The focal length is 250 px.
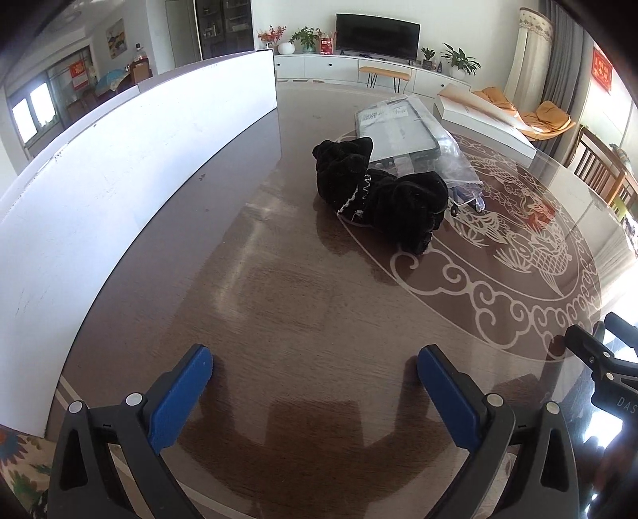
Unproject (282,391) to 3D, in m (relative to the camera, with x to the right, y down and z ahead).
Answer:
(-0.014, 0.053, 0.106)

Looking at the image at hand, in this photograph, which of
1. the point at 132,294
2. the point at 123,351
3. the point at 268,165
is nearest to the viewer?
the point at 123,351

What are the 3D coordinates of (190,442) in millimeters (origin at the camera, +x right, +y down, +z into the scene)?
(-60, 80, 89)

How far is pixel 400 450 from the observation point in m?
0.088

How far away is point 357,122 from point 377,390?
0.285 meters

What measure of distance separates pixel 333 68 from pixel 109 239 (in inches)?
113.35

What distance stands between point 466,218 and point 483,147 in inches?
8.78

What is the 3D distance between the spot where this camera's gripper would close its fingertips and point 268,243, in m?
0.068

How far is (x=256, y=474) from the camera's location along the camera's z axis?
3.27 inches

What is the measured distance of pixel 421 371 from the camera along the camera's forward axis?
0.103 m

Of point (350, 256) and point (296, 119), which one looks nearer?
point (350, 256)

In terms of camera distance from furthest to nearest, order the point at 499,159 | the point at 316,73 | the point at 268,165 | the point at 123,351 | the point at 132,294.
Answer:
the point at 316,73 → the point at 499,159 → the point at 268,165 → the point at 132,294 → the point at 123,351

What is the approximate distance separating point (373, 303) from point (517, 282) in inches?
4.76

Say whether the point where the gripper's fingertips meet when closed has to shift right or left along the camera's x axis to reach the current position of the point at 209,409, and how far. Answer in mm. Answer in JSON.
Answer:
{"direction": "left", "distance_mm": 50}

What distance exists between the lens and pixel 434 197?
4.85 inches

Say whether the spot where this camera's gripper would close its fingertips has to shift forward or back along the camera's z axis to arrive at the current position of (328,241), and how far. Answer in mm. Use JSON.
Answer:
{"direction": "forward", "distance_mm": 25}

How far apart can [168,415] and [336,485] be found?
7.7 centimetres

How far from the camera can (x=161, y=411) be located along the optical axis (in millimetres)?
61

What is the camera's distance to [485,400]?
0.061 metres

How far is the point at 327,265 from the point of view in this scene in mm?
146

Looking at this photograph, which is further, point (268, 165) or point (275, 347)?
point (268, 165)

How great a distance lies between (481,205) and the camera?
6.02 inches

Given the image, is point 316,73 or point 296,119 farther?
point 316,73

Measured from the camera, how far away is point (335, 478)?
8.3cm

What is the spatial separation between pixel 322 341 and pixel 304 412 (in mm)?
37

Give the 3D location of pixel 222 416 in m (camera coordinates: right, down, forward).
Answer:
(-0.043, 0.066, 0.098)

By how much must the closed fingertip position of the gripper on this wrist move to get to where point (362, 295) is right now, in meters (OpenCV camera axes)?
(0.028, -0.025, 0.004)
